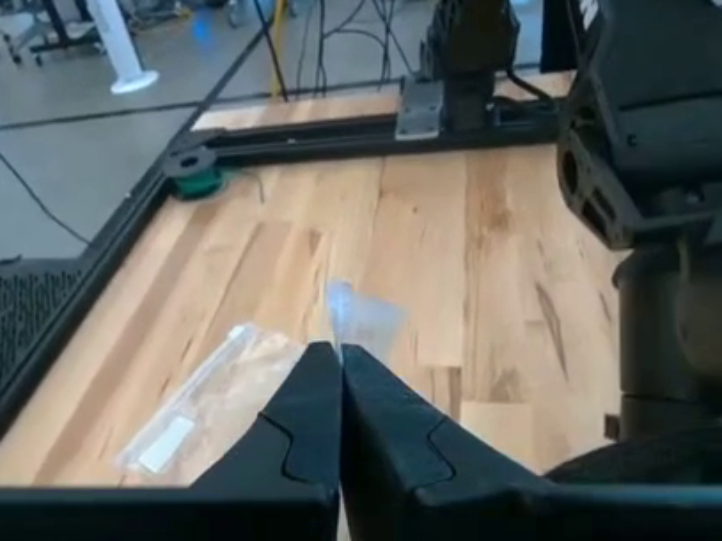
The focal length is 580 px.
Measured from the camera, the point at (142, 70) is 340 centimeters away.
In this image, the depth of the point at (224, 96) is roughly 291 centimeters.
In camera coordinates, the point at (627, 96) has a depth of 23 centimeters.
